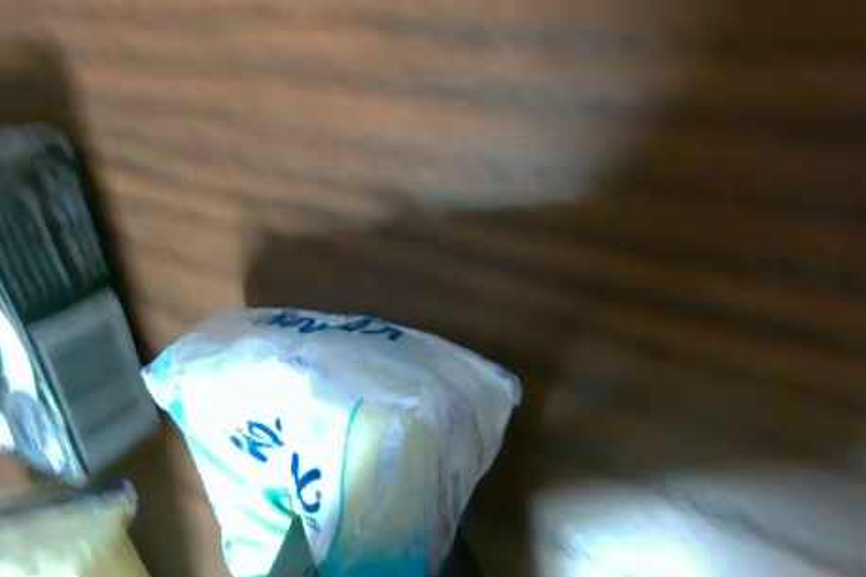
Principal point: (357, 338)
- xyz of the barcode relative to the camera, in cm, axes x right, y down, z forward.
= [-5.2, 0.0, 11.6]
